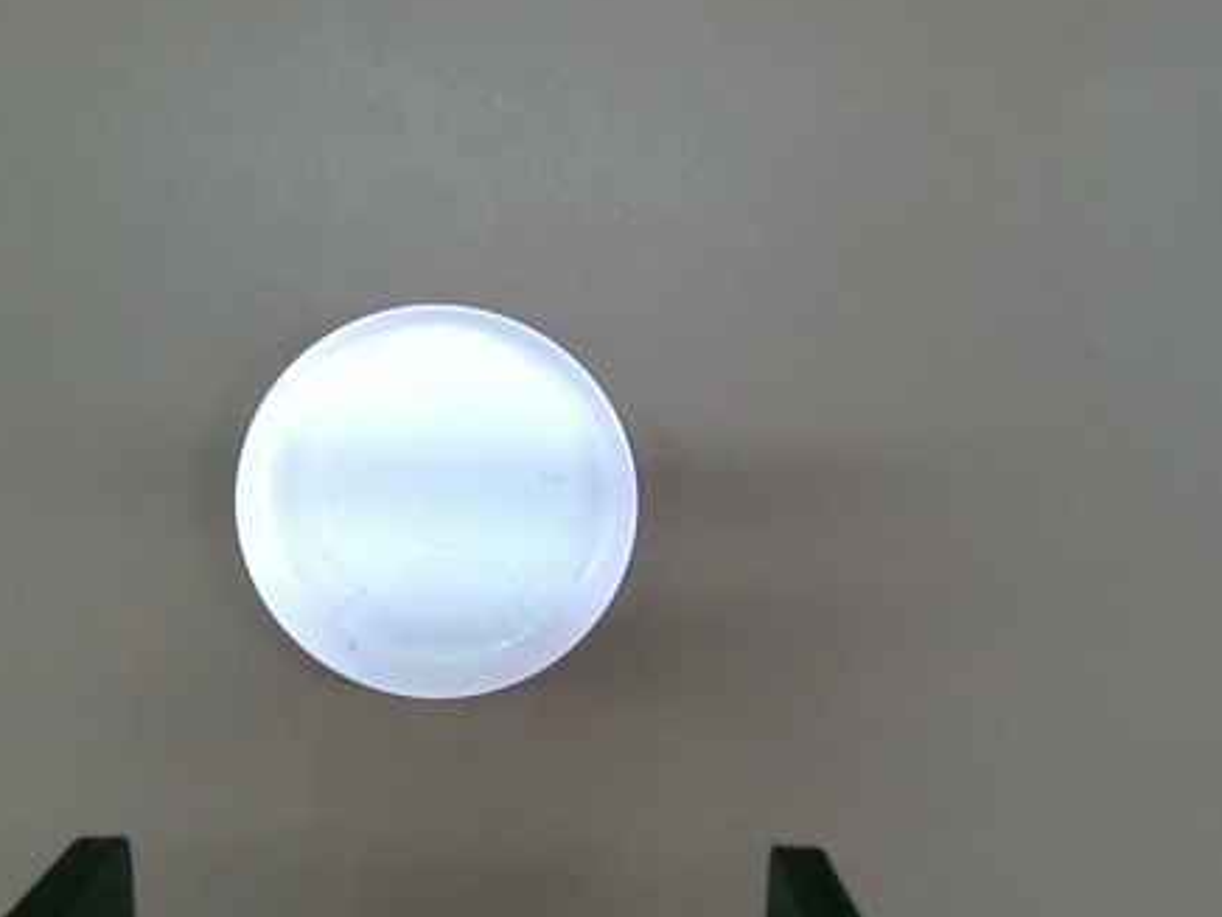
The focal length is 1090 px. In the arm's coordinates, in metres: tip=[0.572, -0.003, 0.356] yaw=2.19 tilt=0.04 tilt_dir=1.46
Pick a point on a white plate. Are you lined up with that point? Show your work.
White plate: pixel (433, 469)
Spot straight below the gripper: (480, 497)
Error right in the picture ≈ -0.022 m
Error up in the picture ≈ 0.013 m
Picture right, in the arm's axes = (cos(yaw), sin(yaw)) = (cos(2.19), sin(2.19)) = (-0.580, 0.814)
Picture up, in the arm's axes = (-sin(yaw), cos(yaw)) = (-0.814, -0.580)
Move = error right · picture right + error up · picture up = -0.022 · (-0.580, 0.814) + 0.013 · (-0.814, -0.580) = (0.002, -0.025) m
Target = tip + move = (0.572, -0.003) + (0.002, -0.025) = (0.574, -0.028) m
Length of the move = √(0.002² + (-0.025)²) = 0.025 m
Lined up (within 0.02 m)? 0.025 ≥ 0.02, so no
